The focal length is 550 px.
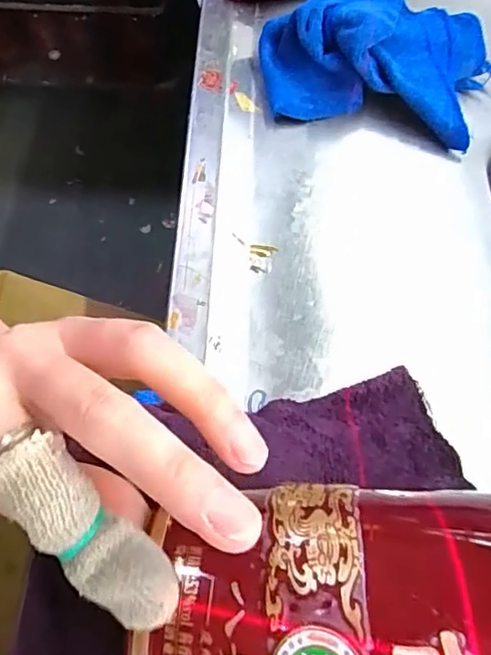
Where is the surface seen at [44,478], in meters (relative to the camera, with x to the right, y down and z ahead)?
(-0.058, 0.041, 0.166)

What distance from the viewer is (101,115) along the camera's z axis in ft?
3.68

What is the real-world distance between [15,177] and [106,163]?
0.701 feet

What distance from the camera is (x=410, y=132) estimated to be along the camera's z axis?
38.2 centimetres

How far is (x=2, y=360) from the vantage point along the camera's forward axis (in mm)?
184

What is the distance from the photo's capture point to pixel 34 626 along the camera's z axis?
235mm

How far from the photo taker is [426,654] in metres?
0.16

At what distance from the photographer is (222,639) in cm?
17.4

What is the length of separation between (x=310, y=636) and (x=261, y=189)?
0.25m

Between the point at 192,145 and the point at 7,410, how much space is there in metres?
0.23

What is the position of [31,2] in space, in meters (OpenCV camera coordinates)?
(-0.406, -0.617, 0.908)

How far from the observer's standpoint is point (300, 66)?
36.8cm

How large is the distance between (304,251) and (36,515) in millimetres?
220

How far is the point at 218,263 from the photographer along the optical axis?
1.053ft

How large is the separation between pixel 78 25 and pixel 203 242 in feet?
3.06

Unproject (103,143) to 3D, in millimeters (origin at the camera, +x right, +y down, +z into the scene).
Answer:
(-317, -413, 1146)

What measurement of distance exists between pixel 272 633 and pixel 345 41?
0.33 m

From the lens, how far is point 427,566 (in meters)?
0.17
